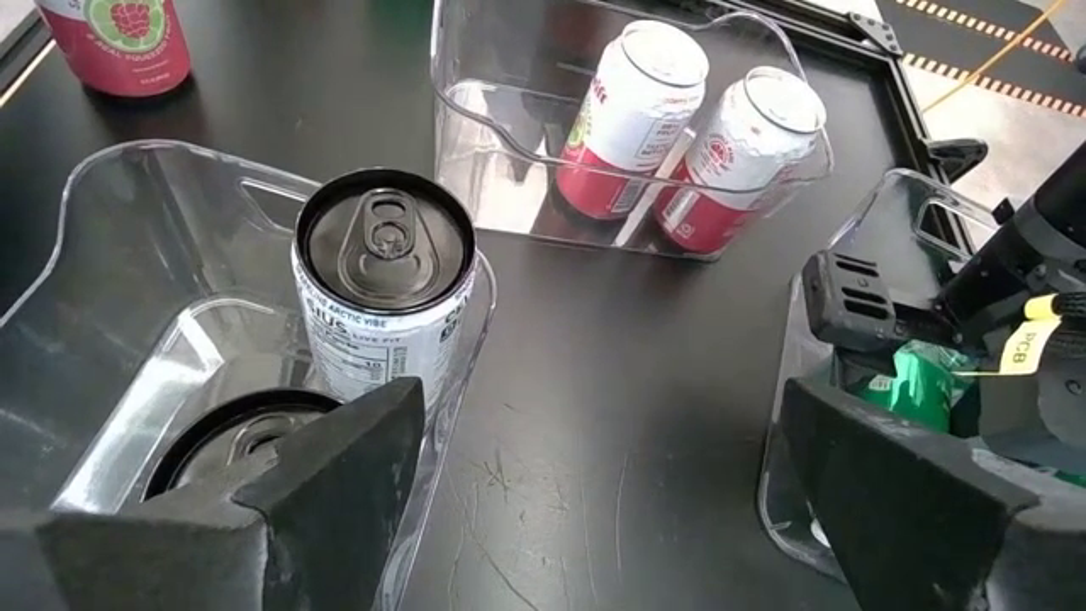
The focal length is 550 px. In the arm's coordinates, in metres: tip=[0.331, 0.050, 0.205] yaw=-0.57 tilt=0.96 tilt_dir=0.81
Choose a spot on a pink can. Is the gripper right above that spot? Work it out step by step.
Pink can: at (119, 36)
Spot straight below the gripper: (468, 559)
Gap right in the picture ≈ -0.230 m
Gap up in the picture ≈ 0.251 m
Picture right, in the arm's axes = (cos(yaw), sin(yaw)) = (cos(-0.57), sin(-0.57)) = (0.842, -0.540)
Picture up, in the arm's axes = (-sin(yaw), cos(yaw)) = (0.540, 0.842)
Move = gap right * picture right + gap up * picture up = -0.230 * (0.842, -0.540) + 0.251 * (0.540, 0.842) = (-0.058, 0.336) m
Target = tip + move = (0.331, 0.050) + (-0.058, 0.336) = (0.273, 0.386) m
Distance to move = sqrt((-0.058)^2 + 0.336^2) = 0.341 m
Lined up (within 0.02 m)? 0.341 >= 0.02, so no
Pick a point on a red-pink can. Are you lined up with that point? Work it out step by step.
Red-pink can: at (755, 138)
Spot straight below the gripper: (468, 559)
Gap right in the picture ≈ 0.134 m
Gap up in the picture ≈ 0.215 m
Picture right, in the arm's axes = (cos(yaw), sin(yaw)) = (cos(-0.57), sin(-0.57)) = (0.842, -0.540)
Picture up, in the arm's axes = (-sin(yaw), cos(yaw)) = (0.540, 0.842)
Move = gap right * picture right + gap up * picture up = 0.134 * (0.842, -0.540) + 0.215 * (0.540, 0.842) = (0.229, 0.109) m
Target = tip + move = (0.331, 0.050) + (0.229, 0.109) = (0.560, 0.159) m
Distance to move = sqrt(0.229^2 + 0.109^2) = 0.254 m
Lined up (within 0.02 m)? 0.254 >= 0.02, so no
